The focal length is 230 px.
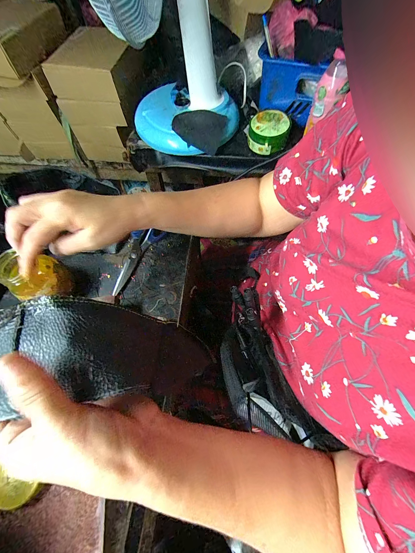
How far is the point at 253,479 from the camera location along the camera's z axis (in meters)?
0.182

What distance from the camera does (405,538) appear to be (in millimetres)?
139

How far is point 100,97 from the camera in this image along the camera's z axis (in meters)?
0.663

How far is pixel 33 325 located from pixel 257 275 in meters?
0.340

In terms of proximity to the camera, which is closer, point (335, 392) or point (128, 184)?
point (335, 392)

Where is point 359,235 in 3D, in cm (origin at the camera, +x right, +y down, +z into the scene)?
(13.0, -3.5, 19.5)

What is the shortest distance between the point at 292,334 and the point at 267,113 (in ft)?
1.884

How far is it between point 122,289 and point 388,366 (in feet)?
1.076

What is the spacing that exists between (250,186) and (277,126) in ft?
1.105

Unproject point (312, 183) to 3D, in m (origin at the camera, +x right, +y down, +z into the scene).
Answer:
(0.116, -0.103, 0.254)

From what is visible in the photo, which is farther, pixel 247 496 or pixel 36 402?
pixel 247 496

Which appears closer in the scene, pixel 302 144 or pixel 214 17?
pixel 302 144

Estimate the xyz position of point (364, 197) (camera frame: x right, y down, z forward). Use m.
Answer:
(0.131, -0.066, 0.191)

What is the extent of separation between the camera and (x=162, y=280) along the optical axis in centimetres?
36.0

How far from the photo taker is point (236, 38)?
662 mm

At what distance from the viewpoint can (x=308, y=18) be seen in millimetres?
502

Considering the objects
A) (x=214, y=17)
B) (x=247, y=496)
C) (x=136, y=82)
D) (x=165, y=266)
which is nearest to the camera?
(x=247, y=496)

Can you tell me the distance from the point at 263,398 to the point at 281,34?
2.545 feet

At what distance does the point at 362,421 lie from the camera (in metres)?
0.183

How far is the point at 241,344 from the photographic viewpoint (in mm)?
378

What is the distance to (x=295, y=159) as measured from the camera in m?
0.269

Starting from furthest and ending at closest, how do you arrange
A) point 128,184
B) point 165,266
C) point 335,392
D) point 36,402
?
1. point 128,184
2. point 165,266
3. point 335,392
4. point 36,402

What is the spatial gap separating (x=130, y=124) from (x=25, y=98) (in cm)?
32.1
